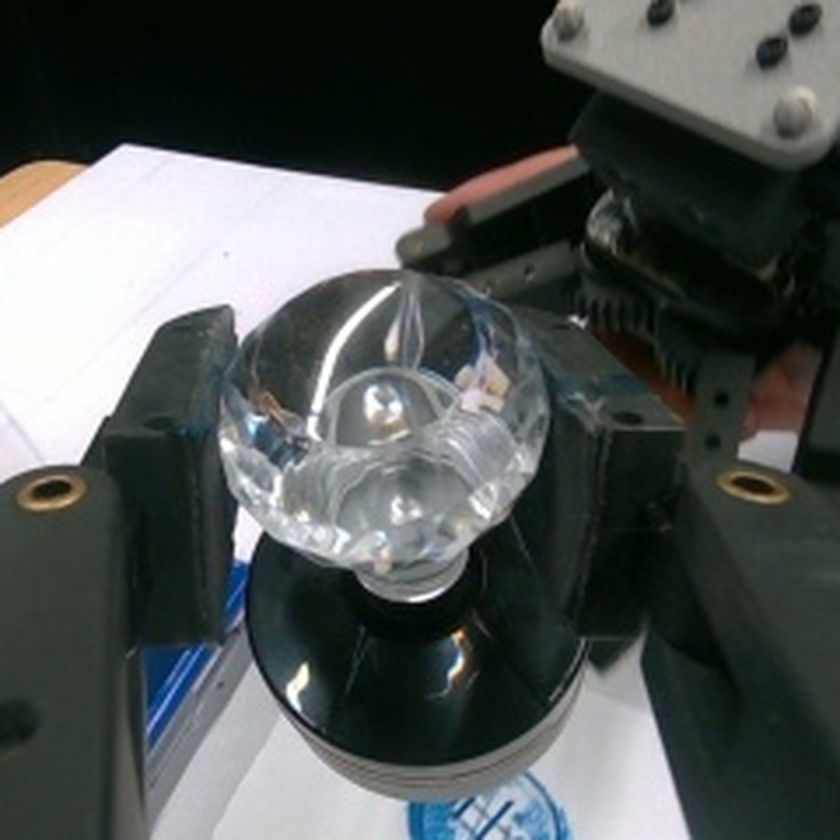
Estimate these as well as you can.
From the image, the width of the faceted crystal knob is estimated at 3.9 centimetres.
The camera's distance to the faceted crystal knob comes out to 9.3 centimetres.
